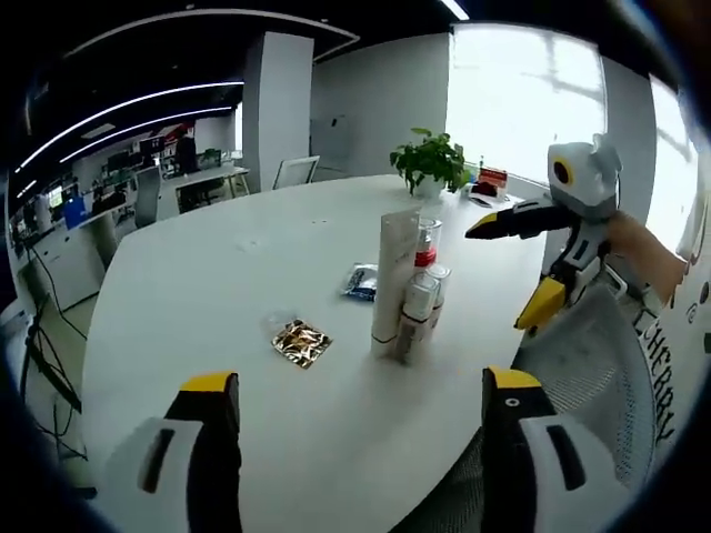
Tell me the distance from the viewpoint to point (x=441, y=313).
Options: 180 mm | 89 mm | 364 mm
364 mm
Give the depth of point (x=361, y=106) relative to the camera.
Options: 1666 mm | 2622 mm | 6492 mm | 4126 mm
2622 mm
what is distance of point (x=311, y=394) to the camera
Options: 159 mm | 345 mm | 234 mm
234 mm
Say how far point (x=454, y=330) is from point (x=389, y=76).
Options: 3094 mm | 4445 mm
3094 mm
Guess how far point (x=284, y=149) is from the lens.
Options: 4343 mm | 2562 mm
2562 mm
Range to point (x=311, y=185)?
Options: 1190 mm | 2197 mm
1190 mm
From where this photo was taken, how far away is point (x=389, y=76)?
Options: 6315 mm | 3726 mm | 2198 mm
2198 mm
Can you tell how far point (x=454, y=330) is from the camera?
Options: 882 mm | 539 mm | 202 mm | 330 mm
330 mm
